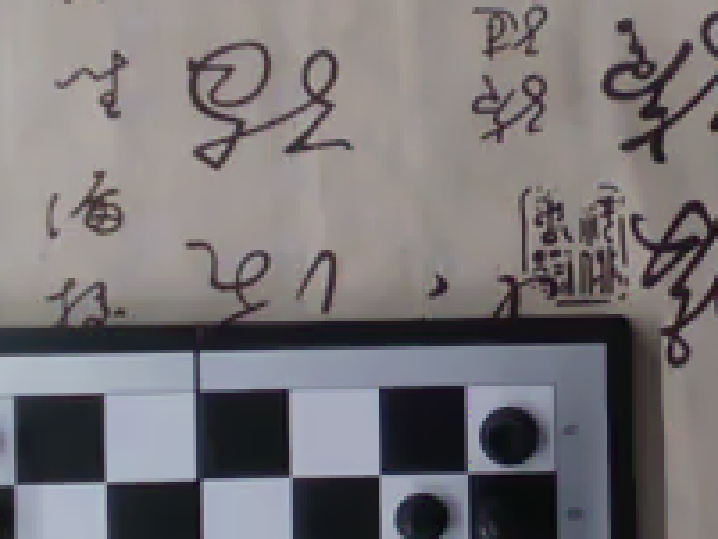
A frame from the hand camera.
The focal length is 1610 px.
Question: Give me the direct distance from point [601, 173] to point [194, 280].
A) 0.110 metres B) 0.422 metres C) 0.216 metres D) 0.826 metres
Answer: A

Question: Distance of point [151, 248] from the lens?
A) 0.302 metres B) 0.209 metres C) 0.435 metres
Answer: C

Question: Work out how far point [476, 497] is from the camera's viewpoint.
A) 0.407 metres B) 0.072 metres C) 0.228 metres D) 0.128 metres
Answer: A

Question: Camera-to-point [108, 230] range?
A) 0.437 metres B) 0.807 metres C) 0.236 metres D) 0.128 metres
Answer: A

